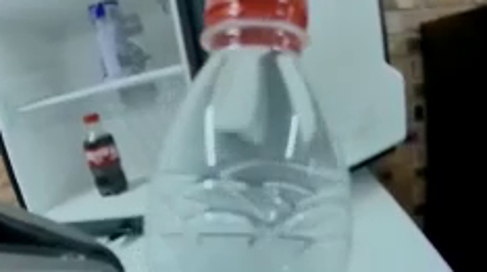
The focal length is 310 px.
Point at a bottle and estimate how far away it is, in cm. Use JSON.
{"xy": [248, 221], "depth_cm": 6.7}
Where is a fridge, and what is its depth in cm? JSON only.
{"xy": [36, 44], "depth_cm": 56.4}
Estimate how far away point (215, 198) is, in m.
0.07
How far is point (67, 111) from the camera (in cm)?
65.2
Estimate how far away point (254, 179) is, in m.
0.07
